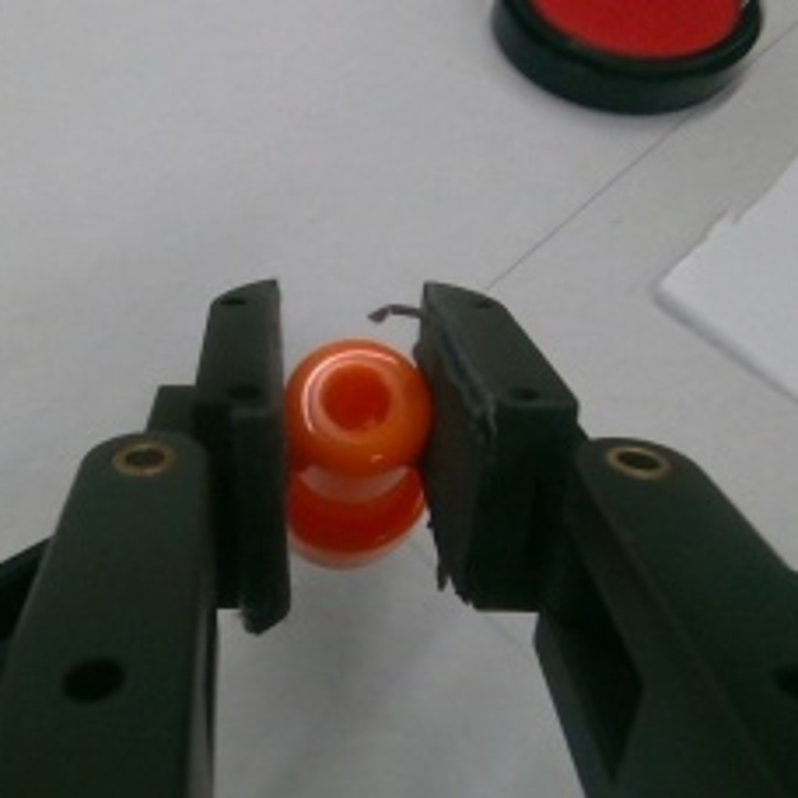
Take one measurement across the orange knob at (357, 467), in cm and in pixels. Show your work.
Physical size ≈ 3.2 cm
Opposite edges: (357, 341), (357, 565)
Size in pixels = 565 − 341 = 224 px
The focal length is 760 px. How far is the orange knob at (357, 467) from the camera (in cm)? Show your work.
Depth = focal length × physical size / size in pixels = 760 × 3.2 / 224 = 10.9 cm
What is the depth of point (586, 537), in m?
0.07
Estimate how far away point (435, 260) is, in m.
0.17
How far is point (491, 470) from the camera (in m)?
0.09
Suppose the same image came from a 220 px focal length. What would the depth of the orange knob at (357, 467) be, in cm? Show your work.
Depth = focal length × physical size / size in pixels = 220 × 3.2 / 224 = 3.1 cm
